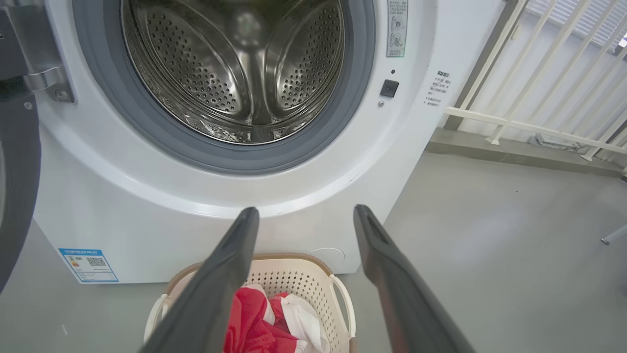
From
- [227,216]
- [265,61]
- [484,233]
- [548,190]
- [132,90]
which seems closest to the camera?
[132,90]

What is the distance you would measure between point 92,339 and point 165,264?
0.164 meters

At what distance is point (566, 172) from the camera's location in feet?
4.813

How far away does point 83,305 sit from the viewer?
42.7 cm

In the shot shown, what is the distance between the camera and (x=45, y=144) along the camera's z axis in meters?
0.268

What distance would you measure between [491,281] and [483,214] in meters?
0.342

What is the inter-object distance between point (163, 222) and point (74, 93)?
21.1 centimetres

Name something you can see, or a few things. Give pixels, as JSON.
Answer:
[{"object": "white railing", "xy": [539, 98]}]

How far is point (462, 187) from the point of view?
3.511 ft

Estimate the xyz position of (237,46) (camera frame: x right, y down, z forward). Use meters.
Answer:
(-0.177, -0.294, 0.560)

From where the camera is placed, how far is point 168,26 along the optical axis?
477mm

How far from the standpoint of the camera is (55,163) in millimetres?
287

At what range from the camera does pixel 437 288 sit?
0.608 meters

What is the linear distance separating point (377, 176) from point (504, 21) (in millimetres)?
1408

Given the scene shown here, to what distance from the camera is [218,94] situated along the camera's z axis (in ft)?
1.966

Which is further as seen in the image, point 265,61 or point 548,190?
point 548,190

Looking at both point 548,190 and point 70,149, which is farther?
point 548,190

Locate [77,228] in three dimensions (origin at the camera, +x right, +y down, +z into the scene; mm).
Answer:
(-366, 89, 356)
